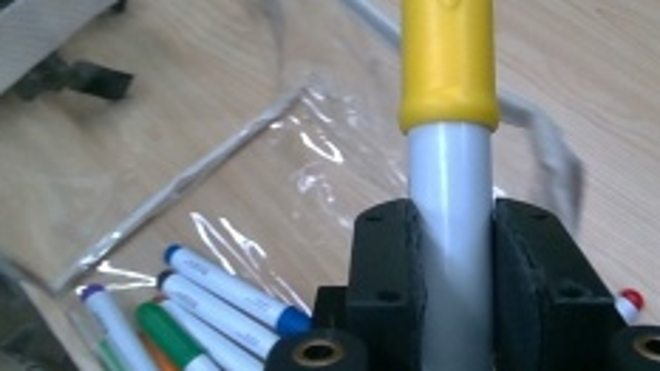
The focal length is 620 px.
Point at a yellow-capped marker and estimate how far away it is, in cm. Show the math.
Location: (448, 80)
Endpoints: (403, 0), (491, 0)
Apparent size = 491 - 403 = 88 px
Actual size ≈ 1.7 cm
Depth = focal length * actual size / apparent size = 620 * 1.7 / 88 = 12.0 cm
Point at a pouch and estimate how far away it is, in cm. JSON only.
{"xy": [12, 24], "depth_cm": 26.8}
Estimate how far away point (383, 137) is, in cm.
41.2
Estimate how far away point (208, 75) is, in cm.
45.7
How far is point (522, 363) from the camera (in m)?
0.08
